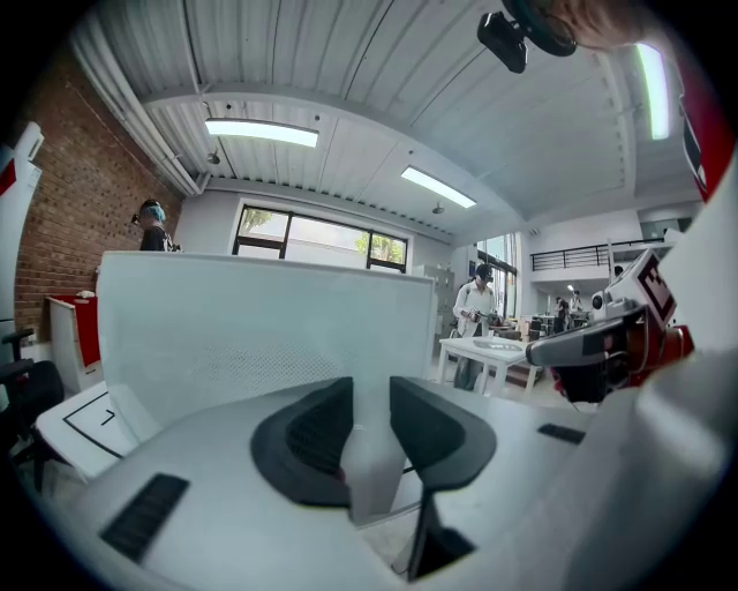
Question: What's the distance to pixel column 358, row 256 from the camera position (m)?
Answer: approximately 3.431 m

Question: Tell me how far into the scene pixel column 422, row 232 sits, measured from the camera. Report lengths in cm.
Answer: approximately 365.3 cm

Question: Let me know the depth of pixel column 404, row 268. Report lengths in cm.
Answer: approximately 382.8 cm

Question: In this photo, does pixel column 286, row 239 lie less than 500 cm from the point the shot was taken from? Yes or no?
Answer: yes

